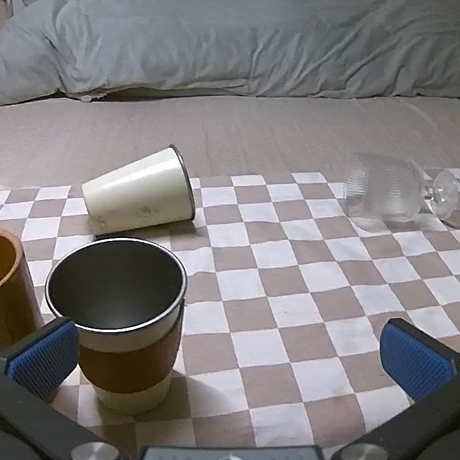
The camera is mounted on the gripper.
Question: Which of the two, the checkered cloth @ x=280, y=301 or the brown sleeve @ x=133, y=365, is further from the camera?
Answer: The checkered cloth is the farther one.

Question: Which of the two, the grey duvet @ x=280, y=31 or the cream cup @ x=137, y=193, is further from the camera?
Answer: The grey duvet is the farther one.

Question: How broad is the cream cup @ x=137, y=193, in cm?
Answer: Around 6.8 centimeters across.

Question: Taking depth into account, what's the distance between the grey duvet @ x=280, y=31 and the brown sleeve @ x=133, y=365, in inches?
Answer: Straight line: 39.8 inches.

